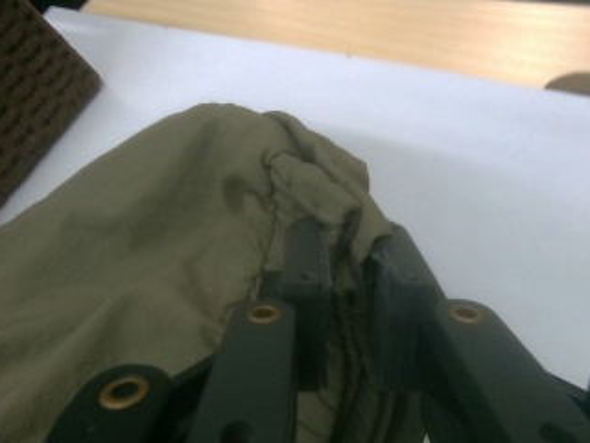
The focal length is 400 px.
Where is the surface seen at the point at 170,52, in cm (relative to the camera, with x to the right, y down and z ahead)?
(-11.2, -15.2, 36.3)

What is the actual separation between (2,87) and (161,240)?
0.240 meters

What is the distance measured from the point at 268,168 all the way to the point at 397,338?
0.068 m

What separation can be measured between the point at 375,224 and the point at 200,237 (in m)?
0.091

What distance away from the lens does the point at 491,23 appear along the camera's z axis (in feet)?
0.953

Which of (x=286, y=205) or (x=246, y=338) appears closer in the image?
(x=246, y=338)

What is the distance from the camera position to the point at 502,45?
0.912 feet

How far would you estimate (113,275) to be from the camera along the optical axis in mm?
173

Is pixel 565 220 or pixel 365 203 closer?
pixel 365 203

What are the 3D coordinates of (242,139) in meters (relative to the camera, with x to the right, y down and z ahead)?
(-0.019, -0.029, 0.143)

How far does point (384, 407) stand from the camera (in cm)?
8.8

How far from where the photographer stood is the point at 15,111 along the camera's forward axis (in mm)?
320

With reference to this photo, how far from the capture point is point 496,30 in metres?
0.285

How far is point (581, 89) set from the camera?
0.243m

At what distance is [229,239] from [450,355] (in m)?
0.101

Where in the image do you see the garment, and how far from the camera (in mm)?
(120,268), 173 mm

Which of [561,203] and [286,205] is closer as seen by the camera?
[286,205]

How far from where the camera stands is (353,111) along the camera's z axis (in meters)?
0.267
